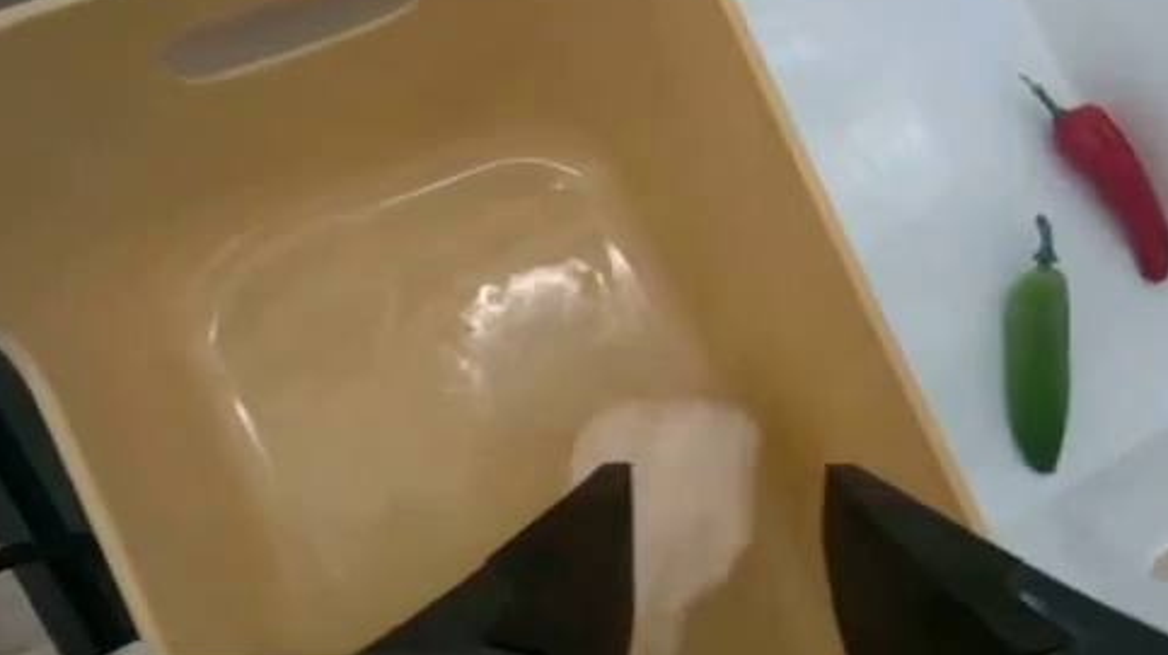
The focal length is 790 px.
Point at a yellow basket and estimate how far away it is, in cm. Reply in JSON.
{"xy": [44, 71], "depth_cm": 12.6}
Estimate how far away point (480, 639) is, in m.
0.061
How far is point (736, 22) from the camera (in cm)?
14.1
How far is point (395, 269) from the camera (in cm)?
19.9
